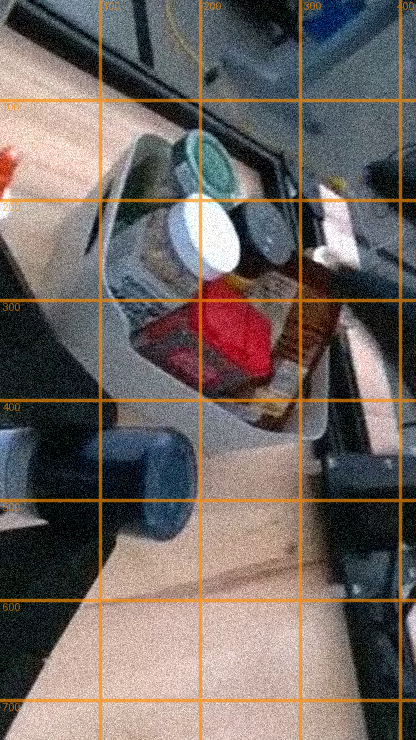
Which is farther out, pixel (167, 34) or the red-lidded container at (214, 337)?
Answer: Of pixel (167, 34) and the red-lidded container at (214, 337), the more distant from the viewpoint is pixel (167, 34).
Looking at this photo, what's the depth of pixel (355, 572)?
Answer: Pixel (355, 572) appears at a camera distance of 0.48 m.
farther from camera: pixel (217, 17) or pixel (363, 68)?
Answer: Seen from the camera, of pixel (217, 17) and pixel (363, 68) the further one is pixel (363, 68).
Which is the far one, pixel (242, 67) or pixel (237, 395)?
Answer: Looking at pixel (242, 67) and pixel (237, 395), the one further back is pixel (242, 67).
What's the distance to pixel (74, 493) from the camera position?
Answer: From the viewpoint of this photo, pixel (74, 493) is 0.09 m away.
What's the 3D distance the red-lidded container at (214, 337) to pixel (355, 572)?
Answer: The direct distance between the red-lidded container at (214, 337) and pixel (355, 572) works out to 0.27 m.
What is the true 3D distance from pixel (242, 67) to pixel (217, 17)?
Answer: The distance from pixel (242, 67) to pixel (217, 17) is 0.23 m.
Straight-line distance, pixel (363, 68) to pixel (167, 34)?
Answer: Going straight from pixel (363, 68) to pixel (167, 34) covers 1.94 m.
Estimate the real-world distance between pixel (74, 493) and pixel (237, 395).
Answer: The vector from pixel (74, 493) to pixel (237, 395) has a length of 0.30 m.
